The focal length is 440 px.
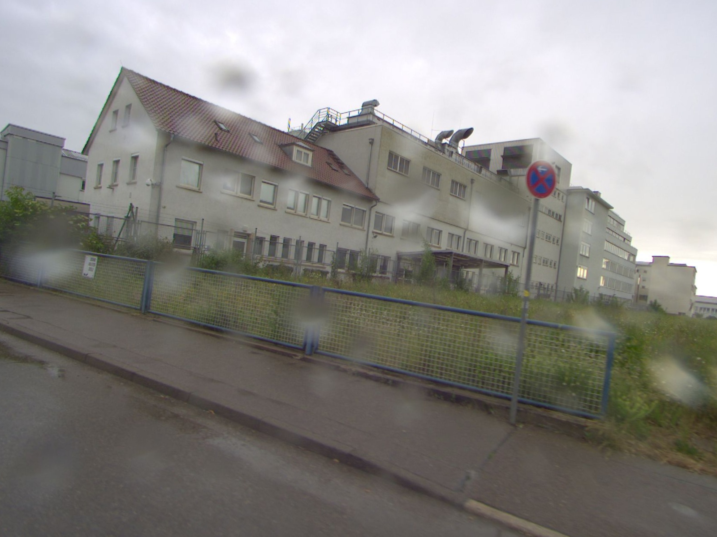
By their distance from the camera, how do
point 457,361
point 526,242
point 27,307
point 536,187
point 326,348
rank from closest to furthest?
point 536,187
point 457,361
point 326,348
point 27,307
point 526,242

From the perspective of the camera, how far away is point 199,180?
24386 millimetres

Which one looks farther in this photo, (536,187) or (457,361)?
(457,361)

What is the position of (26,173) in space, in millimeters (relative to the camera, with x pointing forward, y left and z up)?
(59831, 43115, 11904)

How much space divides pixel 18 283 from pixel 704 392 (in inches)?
597

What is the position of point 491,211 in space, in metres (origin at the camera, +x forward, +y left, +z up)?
(47.51, -14.46, 5.96)

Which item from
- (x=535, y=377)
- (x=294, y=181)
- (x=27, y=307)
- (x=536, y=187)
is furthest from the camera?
(x=294, y=181)

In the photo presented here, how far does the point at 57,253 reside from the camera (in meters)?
12.8

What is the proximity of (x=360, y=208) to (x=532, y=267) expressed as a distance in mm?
32625

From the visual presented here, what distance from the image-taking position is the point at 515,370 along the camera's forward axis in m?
5.81

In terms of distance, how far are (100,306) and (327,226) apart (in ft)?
71.9

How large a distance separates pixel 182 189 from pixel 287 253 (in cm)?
768

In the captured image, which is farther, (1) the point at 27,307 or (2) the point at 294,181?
(2) the point at 294,181

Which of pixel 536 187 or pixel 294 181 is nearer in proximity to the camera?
pixel 536 187

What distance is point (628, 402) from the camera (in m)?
5.37

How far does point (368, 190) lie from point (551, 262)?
3800 cm

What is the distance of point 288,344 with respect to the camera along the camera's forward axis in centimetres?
727

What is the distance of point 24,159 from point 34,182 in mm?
2836

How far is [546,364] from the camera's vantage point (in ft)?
17.6

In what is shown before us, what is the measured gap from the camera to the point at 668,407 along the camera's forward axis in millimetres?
5857

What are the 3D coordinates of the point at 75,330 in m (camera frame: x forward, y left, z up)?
(7.33, 4.56, -0.97)

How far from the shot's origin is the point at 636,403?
17.4 feet

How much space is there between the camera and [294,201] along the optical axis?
1146 inches
